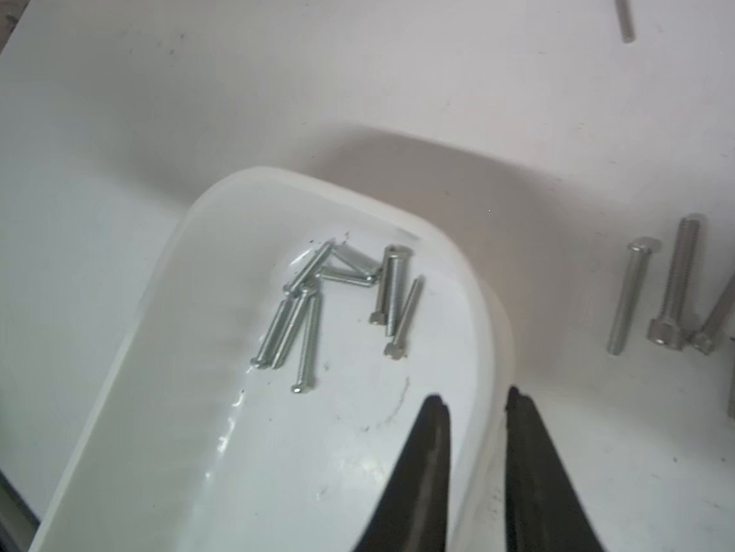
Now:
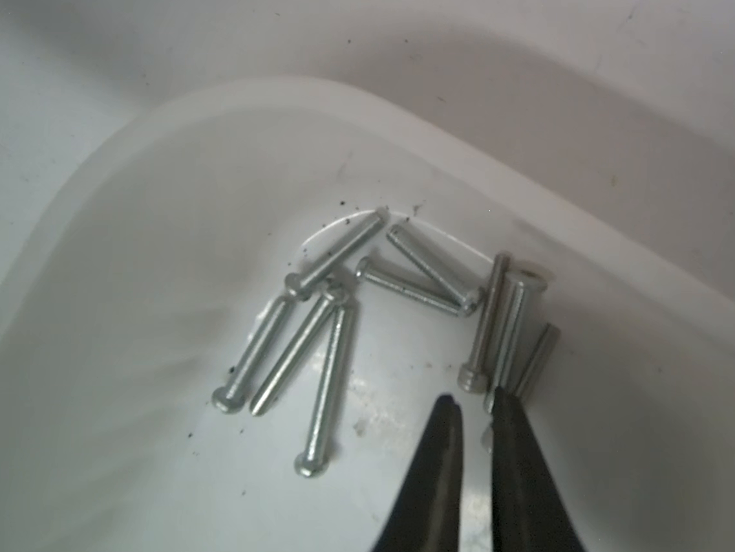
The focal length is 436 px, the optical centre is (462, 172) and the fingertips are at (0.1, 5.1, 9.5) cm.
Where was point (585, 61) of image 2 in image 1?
[425, 132]
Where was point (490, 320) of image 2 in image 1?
[384, 283]
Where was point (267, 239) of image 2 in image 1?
[273, 268]
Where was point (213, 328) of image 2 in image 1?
[248, 322]
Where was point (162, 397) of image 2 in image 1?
[223, 364]
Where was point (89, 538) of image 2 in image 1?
[190, 455]
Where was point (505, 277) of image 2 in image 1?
[390, 257]
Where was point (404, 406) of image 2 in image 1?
[348, 347]
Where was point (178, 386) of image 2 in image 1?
[232, 357]
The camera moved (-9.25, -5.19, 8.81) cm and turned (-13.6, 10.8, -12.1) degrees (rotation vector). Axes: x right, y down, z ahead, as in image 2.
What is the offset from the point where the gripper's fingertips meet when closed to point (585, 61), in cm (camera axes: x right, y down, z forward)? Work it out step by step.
In image 1: (425, 132)
Lens distortion: small
Without the rotation = (425, 132) rotated by (13.6, -10.8, 12.1) degrees = (357, 4)
Shift in x = 357 - 585 = -228 px
Pixels from centre = 357 - 462 = -105 px
Depth = (focal length × move right - pixels from centre × move ahead) / shift = (436 × (-9.25) - (-105) × 8.81) / (-228) = (-4033 - (-925.05)) / (-228) = -3107.95 / (-228) = 13.6 cm
Right of the camera ≈ 3.8 cm
Down from the camera ≈ -3.2 cm
From the fingertips = (right, down, depth) - fingertips = (3.8, -3.2, 13.6) - (0.1, 5.1, 9.5) = (3.7, -8.3, 4.1) cm
Would the fingertips close on that exact spot? no
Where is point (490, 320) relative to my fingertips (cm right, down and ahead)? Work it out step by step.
In image 1: (384, 283)
Lens distortion: small
Without the rotation = (384, 283) rotated by (13.6, -10.8, 12.1) degrees = (287, 153)
Shift in x = 287 - 490 = -203 px
Pixels from centre = 287 - 462 = -175 px
Depth = (focal length × move right - pixels from centre × move ahead) / shift = (436 × (-9.25) - (-175) × 8.81) / (-203) = (-4033 - (-1541.75)) / (-203) = -2491.25 / (-203) = 12.3 cm
Right of the camera ≈ 0.8 cm
Down from the camera ≈ 3.9 cm
From the fingertips = (right, down, depth) - fingertips = (0.8, 3.9, 12.3) - (0.1, 5.1, 9.5) = (0.7, -1.2, 2.8) cm
Would the fingertips close on that exact spot? no
